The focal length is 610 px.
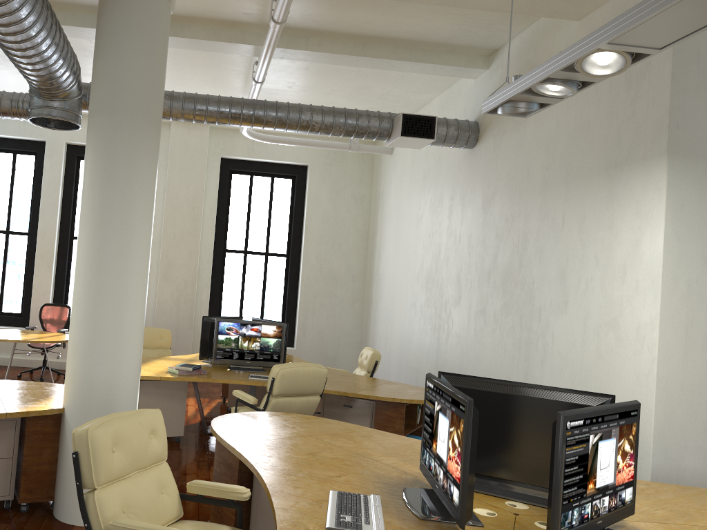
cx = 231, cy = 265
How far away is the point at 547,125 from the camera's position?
219 inches

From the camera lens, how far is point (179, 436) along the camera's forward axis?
6.36 metres

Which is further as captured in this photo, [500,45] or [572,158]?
[500,45]

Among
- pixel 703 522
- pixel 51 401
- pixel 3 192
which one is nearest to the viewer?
pixel 703 522

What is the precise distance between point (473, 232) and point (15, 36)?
200 inches

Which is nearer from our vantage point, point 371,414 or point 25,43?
point 25,43

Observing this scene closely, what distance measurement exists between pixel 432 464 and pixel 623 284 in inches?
100

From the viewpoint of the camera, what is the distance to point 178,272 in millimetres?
10515

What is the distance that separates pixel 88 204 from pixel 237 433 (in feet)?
5.97

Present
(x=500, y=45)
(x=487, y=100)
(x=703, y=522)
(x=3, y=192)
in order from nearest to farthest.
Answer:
(x=703, y=522) < (x=487, y=100) < (x=500, y=45) < (x=3, y=192)

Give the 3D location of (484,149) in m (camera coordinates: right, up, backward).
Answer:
(2.79, 1.28, -6.76)

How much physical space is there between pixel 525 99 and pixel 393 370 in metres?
6.09

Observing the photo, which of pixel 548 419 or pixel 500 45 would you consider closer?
pixel 548 419

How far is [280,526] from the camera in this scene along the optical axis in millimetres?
2388

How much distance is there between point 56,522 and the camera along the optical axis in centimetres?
408

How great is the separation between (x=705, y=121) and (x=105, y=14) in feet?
13.5

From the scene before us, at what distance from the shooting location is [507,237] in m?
6.09

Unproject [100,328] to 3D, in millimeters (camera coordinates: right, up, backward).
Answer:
(-873, -427, -4089)

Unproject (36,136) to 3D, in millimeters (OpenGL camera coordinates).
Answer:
(-3380, 2229, -10655)

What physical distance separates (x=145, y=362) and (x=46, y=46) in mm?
3465

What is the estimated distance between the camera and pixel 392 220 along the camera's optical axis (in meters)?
9.71

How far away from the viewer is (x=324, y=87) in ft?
27.2

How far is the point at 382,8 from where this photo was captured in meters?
5.89
